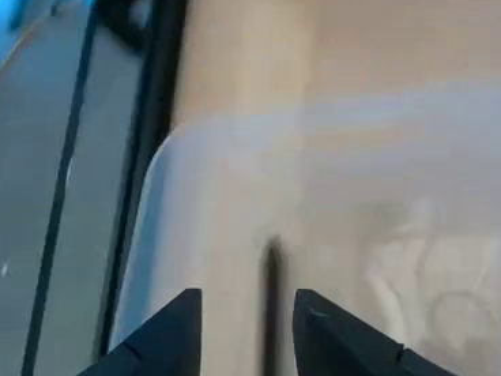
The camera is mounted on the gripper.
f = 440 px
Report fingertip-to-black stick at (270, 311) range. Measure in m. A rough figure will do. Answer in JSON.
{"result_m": 0.12}
